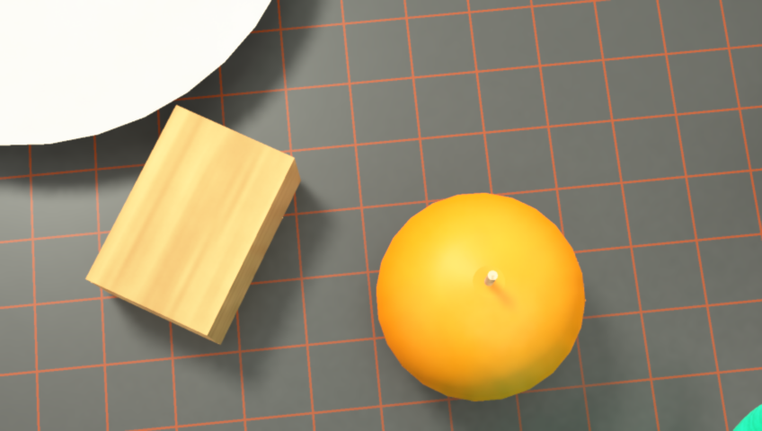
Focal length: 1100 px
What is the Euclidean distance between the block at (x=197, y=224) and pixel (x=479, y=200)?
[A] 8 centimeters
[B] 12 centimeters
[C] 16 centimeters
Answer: A
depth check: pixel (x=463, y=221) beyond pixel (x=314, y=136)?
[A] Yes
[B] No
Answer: B
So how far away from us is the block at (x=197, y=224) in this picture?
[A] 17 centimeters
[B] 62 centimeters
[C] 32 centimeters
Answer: C
